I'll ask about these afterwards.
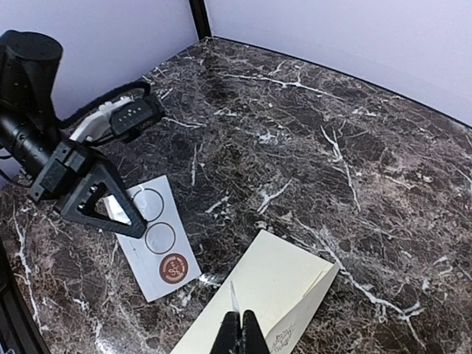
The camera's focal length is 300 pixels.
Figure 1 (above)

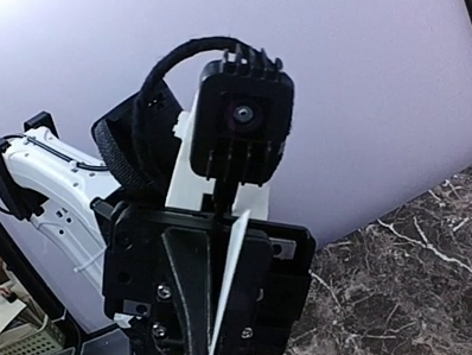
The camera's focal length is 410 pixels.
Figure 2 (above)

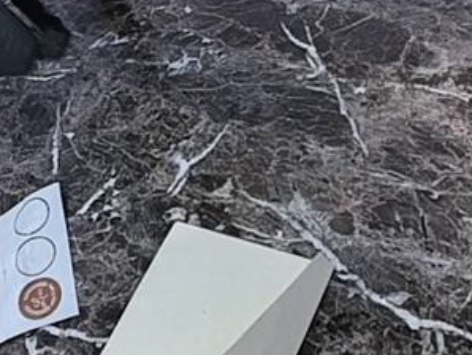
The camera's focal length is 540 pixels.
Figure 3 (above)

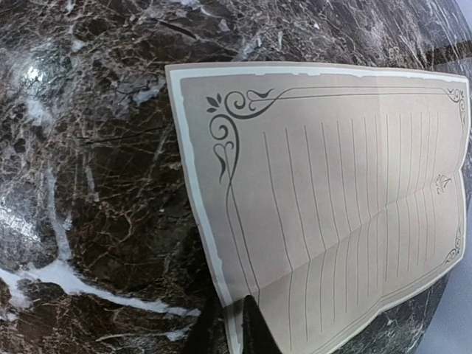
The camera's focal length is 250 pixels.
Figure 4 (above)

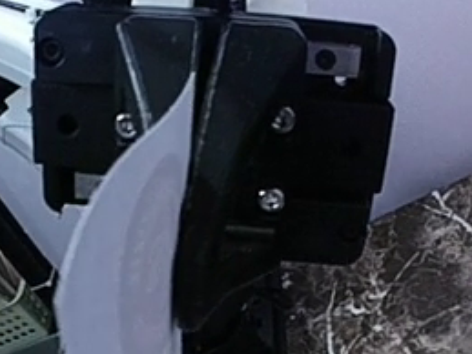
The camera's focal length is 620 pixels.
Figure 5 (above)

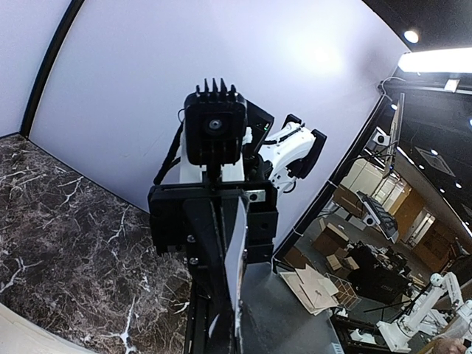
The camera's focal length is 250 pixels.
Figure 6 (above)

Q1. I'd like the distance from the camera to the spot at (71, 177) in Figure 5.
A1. around 0.190 meters

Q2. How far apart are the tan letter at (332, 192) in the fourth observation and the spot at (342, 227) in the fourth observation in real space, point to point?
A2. around 0.023 meters

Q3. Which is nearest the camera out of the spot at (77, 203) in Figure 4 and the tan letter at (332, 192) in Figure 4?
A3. the spot at (77, 203) in Figure 4

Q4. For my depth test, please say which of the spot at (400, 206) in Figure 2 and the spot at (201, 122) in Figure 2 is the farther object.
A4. the spot at (400, 206) in Figure 2

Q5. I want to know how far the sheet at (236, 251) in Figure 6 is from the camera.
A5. around 0.144 meters

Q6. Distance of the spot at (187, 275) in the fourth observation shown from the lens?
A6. around 0.103 meters

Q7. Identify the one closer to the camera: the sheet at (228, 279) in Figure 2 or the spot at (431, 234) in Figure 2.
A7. the sheet at (228, 279) in Figure 2

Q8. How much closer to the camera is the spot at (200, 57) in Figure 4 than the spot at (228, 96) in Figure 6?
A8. 0.038 meters

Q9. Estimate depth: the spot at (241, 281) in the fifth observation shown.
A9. around 0.146 meters

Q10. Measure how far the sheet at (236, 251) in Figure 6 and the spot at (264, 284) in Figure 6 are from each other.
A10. around 0.654 meters

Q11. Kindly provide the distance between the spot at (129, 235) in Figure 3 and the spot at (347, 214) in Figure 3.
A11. around 0.145 meters

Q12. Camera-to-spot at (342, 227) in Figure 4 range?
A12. around 0.133 meters

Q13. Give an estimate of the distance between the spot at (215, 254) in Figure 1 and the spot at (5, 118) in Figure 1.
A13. around 0.287 meters

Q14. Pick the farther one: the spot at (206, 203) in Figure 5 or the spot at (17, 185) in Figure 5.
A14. the spot at (17, 185) in Figure 5

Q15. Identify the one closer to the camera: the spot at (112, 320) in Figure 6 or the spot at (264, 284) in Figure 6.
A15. the spot at (112, 320) in Figure 6

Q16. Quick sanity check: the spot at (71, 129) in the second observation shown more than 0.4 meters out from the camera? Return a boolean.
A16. true

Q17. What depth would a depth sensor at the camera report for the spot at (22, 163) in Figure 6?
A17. around 0.537 meters

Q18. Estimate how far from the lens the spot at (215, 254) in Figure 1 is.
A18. around 0.368 meters

